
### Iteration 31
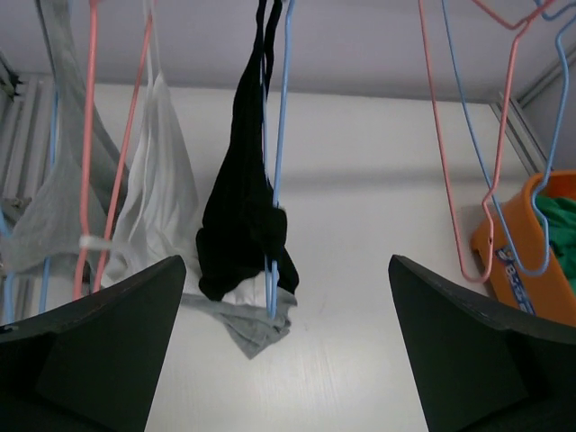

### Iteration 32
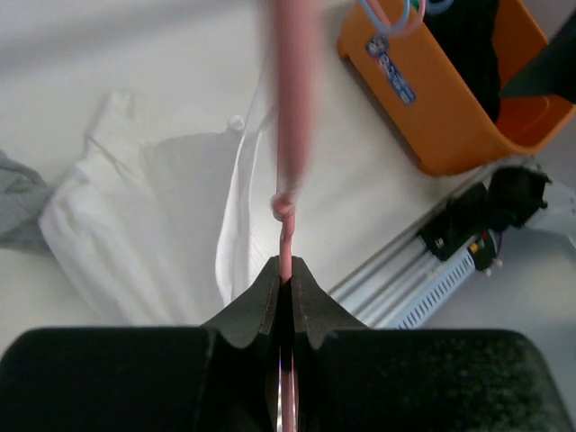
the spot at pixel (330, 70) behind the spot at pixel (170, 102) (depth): 5.0 inches
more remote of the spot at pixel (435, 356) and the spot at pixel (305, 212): The spot at pixel (305, 212)
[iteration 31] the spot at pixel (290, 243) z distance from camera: 24.4 inches

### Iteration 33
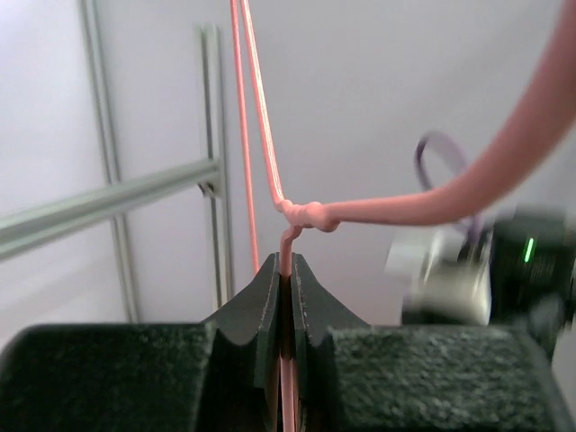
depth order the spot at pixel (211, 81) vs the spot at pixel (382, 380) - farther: The spot at pixel (211, 81)
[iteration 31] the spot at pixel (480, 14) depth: 27.1 inches
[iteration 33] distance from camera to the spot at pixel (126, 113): 30.9 inches
